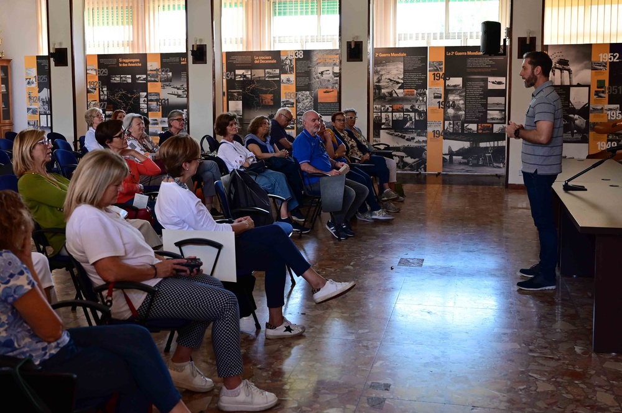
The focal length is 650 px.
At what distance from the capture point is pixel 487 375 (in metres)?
3.38

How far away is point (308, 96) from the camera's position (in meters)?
11.9

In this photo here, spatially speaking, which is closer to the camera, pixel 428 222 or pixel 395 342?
pixel 395 342

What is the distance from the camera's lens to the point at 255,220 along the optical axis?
5.08 meters

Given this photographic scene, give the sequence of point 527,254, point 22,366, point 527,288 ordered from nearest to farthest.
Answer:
1. point 22,366
2. point 527,288
3. point 527,254

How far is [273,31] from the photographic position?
1359cm

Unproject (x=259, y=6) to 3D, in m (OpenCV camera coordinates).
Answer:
(-1.07, -4.14, 13.41)

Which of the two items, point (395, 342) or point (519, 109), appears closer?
point (395, 342)

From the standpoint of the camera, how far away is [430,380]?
3.32 m

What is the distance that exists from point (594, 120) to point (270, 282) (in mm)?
8838

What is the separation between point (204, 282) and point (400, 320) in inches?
60.6

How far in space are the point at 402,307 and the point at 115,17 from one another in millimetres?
11488

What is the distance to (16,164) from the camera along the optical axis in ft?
13.9

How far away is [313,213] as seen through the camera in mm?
7730

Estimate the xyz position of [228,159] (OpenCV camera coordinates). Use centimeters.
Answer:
(-95, -54, 749)

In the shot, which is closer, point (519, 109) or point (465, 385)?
point (465, 385)

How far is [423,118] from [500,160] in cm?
160

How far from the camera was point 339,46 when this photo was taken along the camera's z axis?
37.2 ft

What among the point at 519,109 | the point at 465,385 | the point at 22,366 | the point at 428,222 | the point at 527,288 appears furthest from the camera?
the point at 519,109

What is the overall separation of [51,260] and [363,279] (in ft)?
7.85

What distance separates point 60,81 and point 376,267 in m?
9.00

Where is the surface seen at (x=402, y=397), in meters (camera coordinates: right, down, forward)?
(0.44, 0.92, 3.12)

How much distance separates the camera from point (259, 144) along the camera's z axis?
8008mm
